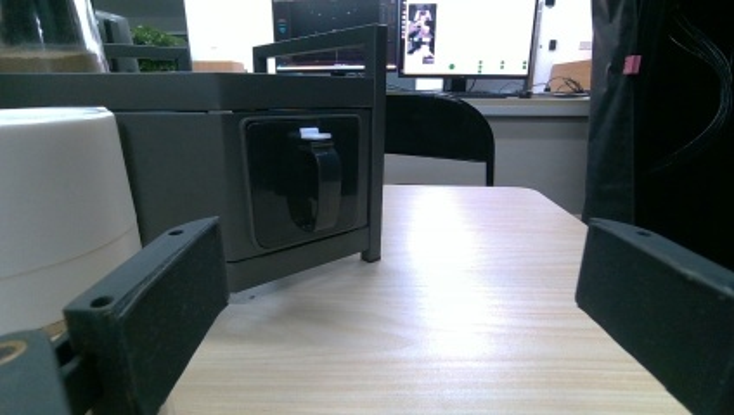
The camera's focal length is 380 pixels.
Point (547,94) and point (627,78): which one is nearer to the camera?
Point (627,78) is closer.
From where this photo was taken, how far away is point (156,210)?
Estimated at 7.7 inches.
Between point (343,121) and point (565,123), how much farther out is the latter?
52.1 inches farther.
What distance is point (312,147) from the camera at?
The camera is 7.6 inches from point (312,147).
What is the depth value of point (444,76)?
That's 70.5 inches.
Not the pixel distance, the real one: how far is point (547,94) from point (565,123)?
It's about 9.8 inches.
